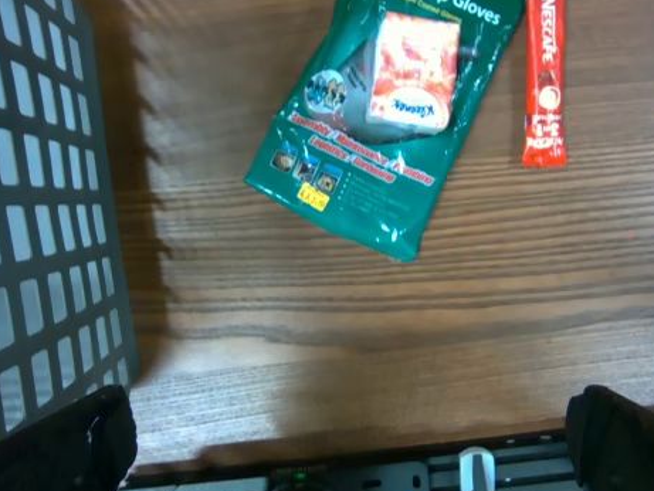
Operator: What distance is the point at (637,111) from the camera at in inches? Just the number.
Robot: 13.3
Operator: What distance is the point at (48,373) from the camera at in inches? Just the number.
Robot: 9.4
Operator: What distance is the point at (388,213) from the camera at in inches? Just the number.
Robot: 13.4
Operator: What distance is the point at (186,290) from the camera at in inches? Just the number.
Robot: 14.7
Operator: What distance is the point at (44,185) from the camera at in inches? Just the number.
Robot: 10.0
